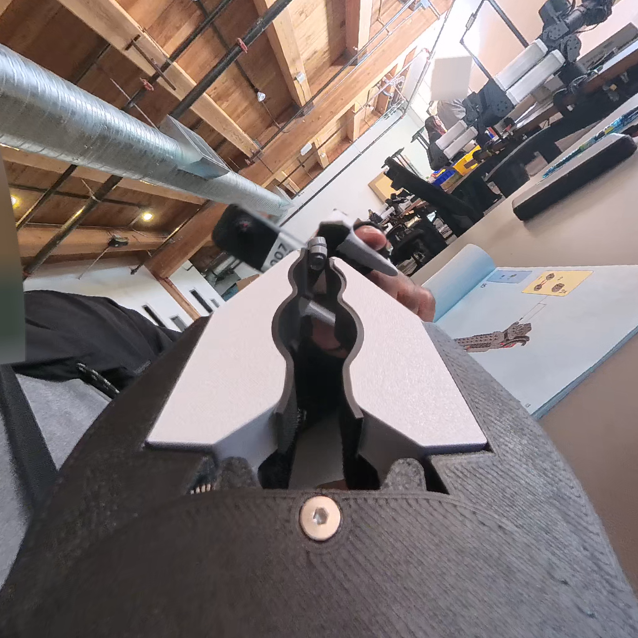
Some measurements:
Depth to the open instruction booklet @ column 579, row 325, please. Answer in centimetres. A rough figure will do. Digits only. 21
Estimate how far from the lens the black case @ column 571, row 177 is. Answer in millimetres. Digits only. 381
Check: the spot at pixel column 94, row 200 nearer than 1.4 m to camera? Nope.
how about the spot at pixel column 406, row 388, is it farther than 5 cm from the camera Yep.
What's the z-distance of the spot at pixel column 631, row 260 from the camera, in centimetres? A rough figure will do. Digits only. 22
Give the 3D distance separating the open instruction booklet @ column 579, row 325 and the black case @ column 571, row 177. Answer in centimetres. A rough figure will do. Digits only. 28
